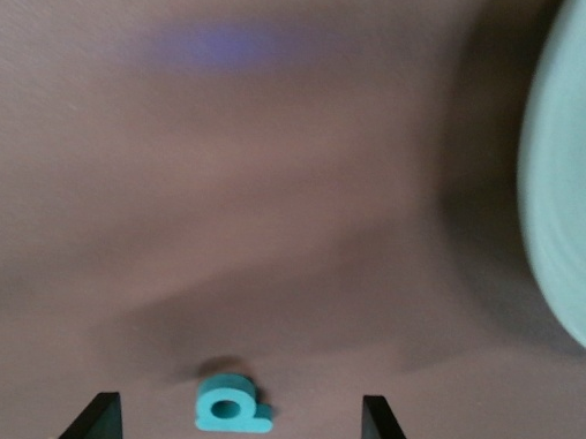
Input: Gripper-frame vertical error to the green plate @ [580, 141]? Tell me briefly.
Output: Roughly 9.5 cm up.
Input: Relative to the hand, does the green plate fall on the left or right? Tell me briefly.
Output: Should be right.
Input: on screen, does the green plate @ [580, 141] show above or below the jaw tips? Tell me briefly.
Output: The green plate @ [580, 141] appears above the jaw tips in the photo.
